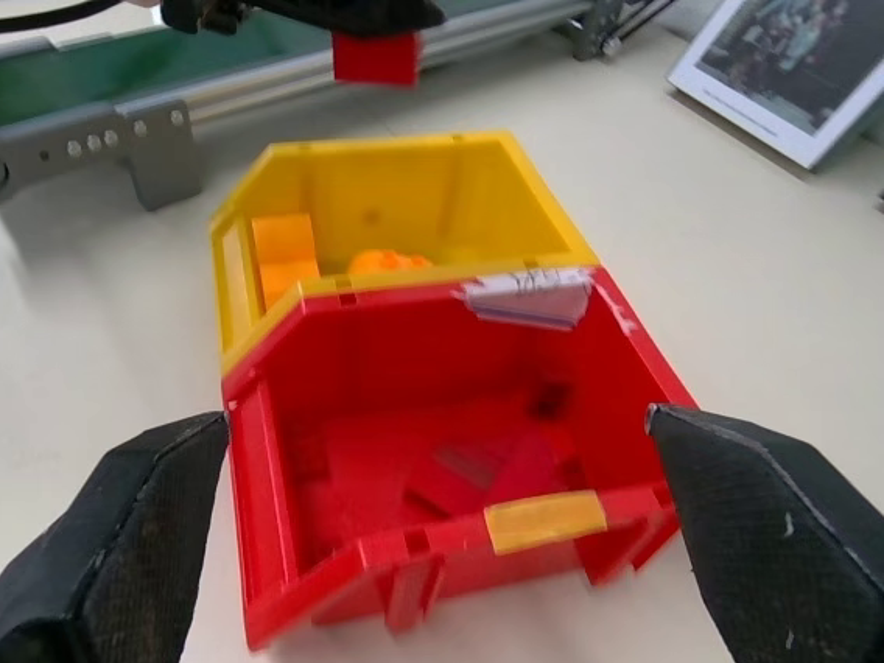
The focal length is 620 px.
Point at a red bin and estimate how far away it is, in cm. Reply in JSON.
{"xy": [355, 578], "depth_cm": 18.3}
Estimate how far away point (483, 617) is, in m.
0.25
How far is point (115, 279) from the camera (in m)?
0.37
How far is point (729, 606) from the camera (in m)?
0.08
